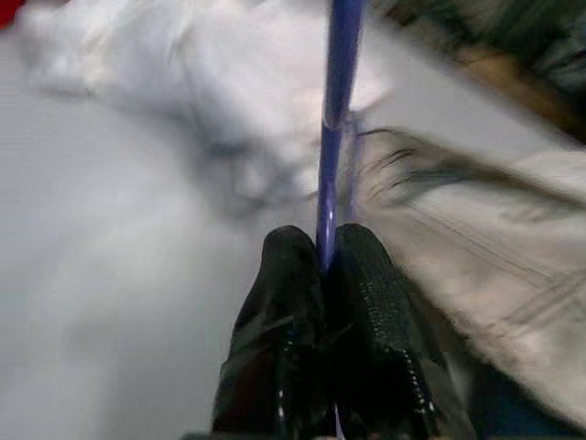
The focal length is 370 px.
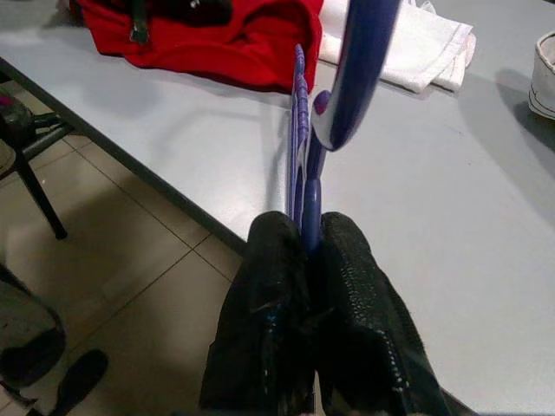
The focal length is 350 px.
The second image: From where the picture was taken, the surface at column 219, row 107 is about 24.0 centimetres away.
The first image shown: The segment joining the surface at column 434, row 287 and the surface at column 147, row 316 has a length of 15.6 centimetres.
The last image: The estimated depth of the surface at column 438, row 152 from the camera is 23.5 centimetres.
